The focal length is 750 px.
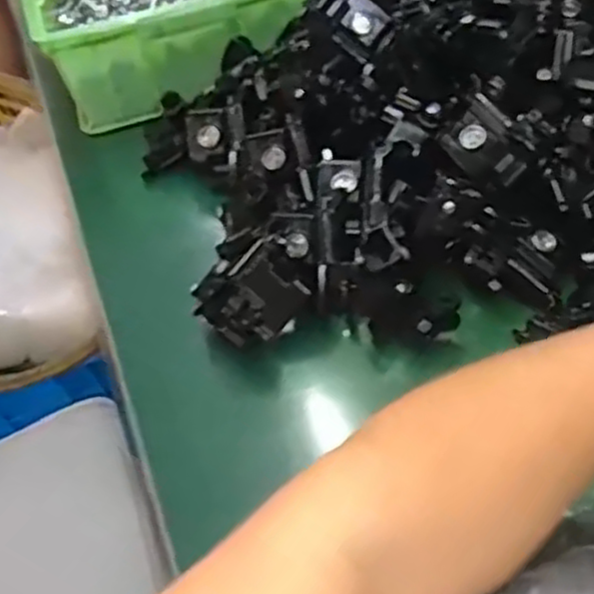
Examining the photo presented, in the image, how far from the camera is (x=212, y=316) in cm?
57.9

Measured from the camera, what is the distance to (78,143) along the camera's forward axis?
2.897 ft

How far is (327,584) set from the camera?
0.269 meters

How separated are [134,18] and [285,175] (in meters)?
0.252

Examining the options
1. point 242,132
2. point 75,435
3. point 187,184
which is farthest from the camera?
point 75,435

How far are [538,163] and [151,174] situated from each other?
1.291 feet

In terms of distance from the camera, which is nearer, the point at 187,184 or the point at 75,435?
the point at 187,184

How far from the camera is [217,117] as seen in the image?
70.6cm

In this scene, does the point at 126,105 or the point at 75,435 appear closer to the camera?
the point at 126,105

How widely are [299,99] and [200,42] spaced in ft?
0.614

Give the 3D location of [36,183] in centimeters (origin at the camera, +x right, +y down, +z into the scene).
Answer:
(-39.8, -18.2, 129.4)

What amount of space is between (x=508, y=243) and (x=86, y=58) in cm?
48.6

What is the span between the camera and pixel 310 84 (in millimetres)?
649

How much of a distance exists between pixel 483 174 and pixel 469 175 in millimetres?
11

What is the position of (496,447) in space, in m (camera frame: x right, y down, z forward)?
(0.086, 0.064, 0.308)

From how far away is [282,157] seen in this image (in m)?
0.672

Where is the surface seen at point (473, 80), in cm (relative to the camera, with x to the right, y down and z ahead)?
(14.3, -17.4, 58.3)

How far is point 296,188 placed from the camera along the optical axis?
2.161 feet

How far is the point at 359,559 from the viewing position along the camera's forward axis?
0.273 meters

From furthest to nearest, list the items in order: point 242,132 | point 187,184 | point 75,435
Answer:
point 75,435, point 187,184, point 242,132

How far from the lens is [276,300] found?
57.1 cm

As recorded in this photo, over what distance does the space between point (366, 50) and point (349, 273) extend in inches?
9.99
